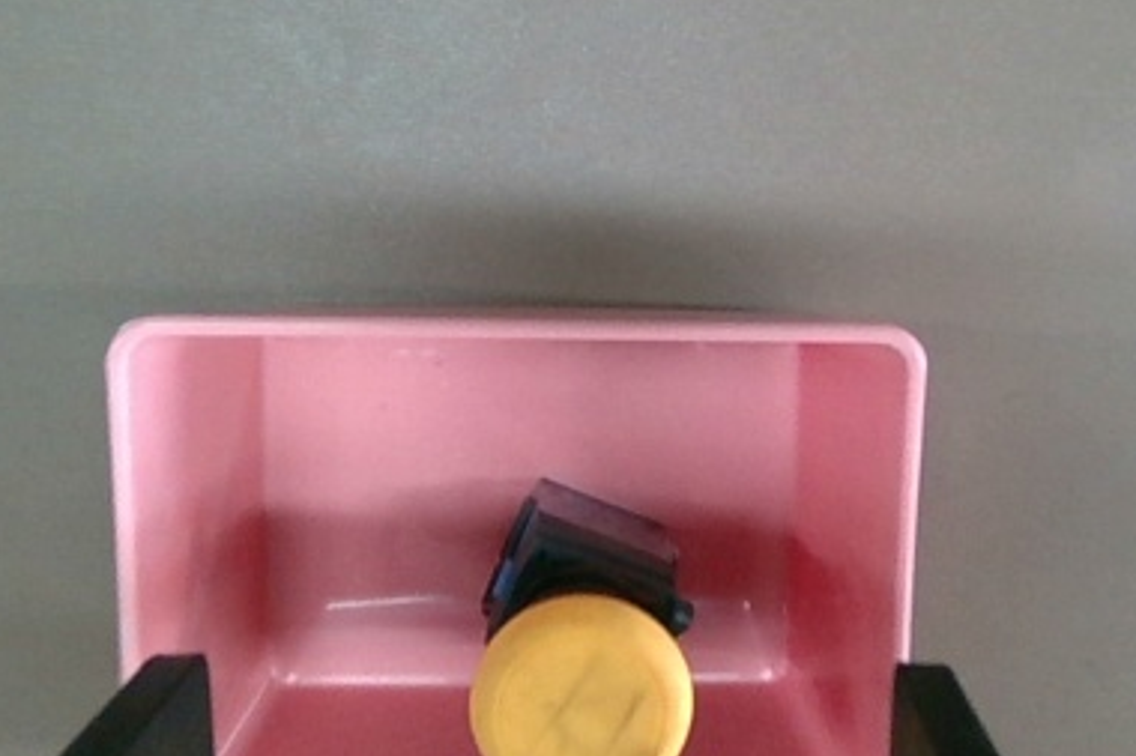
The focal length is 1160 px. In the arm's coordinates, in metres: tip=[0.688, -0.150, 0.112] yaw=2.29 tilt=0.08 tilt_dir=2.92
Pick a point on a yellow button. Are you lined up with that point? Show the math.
Yellow button: pixel (581, 691)
Going straight down, the gripper lands at: (559, 538)
Error right in the picture ≈ 0.003 m
Error up in the picture ≈ -0.016 m
Picture right, in the arm's axes = (cos(yaw), sin(yaw)) = (cos(2.29), sin(2.29)) = (-0.659, 0.752)
Picture up, in the arm's axes = (-sin(yaw), cos(yaw)) = (-0.752, -0.659)
Move = error right × picture right + error up × picture up = 0.003 × (-0.659, 0.752) + (-0.016) × (-0.752, -0.659) = (0.010, 0.013) m
New position = tip + move = (0.688, -0.150) + (0.010, 0.013) = (0.698, -0.137) m
Distance to move = √(0.010² + 0.013²) = 0.016 m
Lined up (within 0.02 m)? 0.016 < 0.02, so yes
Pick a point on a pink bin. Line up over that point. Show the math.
Pink bin: pixel (321, 473)
Going straight down, the gripper lands at: (559, 538)
Error right in the picture ≈ -0.056 m
Error up in the picture ≈ 0.004 m
Picture right, in the arm's axes = (cos(yaw), sin(yaw)) = (cos(2.29), sin(2.29)) = (-0.659, 0.752)
Picture up, in the arm's axes = (-sin(yaw), cos(yaw)) = (-0.752, -0.659)
Move = error right × picture right + error up × picture up = -0.056 × (-0.659, 0.752) + 0.004 × (-0.752, -0.659) = (0.034, -0.045) m
New position = tip + move = (0.688, -0.150) + (0.034, -0.045) = (0.722, -0.195) m
Distance to move = √(0.034² + (-0.045)²) = 0.056 m
Lined up to begin with (within 0.02 m)? 0.056 ≥ 0.02, so no
